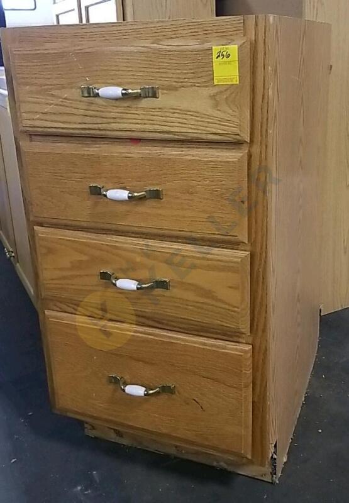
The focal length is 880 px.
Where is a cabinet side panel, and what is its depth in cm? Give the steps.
Position in the image: (296, 207)
Endpoints: (277, 471), (299, 22)
Span in the image = sqrt((299 - 277)^2 + (471 - 22)^2) = 450 px
True span ≈ 83.4 cm
Distance from the camera = focal length * true span / span in the image = 880 * 83.4 / 450 = 163.1 cm
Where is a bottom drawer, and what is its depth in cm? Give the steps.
Position in the image: (151, 366)
Endpoints: (49, 351), (249, 409)
Span in the image = sqrt((249 - 49)^2 + (409 - 351)^2) = 208 px
True span ≈ 37.7 cm
Distance from the camera = focal length * true span / span in the image = 880 * 37.7 / 208 = 159.5 cm
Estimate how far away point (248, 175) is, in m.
1.421
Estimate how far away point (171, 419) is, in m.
1.609
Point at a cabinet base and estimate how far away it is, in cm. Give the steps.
Position in the image: (180, 451)
Endpoints: (86, 428), (273, 477)
Span in the image = sqrt((273 - 86)^2 + (477 - 428)^2) = 193 px
True span ≈ 38.1 cm
Distance from the camera = focal length * true span / span in the image = 880 * 38.1 / 193 = 173.7 cm
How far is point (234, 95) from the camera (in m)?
1.382
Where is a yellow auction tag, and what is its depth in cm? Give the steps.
Position in the image: (226, 64)
Endpoints: (226, 45), (226, 83)
Span in the image = 83 - 45 = 38 px
True span ≈ 5.9 cm
Distance from the camera = focal length * true span / span in the image = 880 * 5.9 / 38 = 136.6 cm
